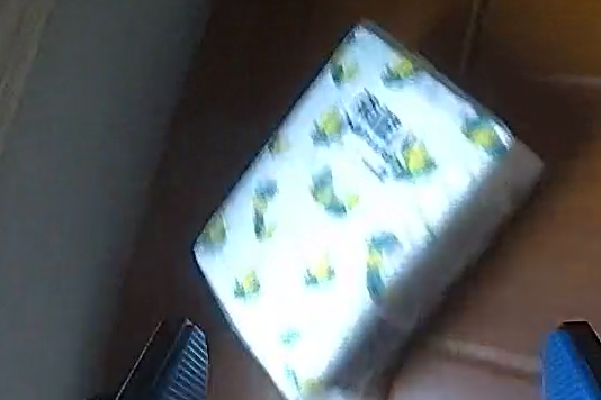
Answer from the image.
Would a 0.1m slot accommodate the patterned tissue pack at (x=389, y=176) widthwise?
Yes
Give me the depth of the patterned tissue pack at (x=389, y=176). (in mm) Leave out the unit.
142
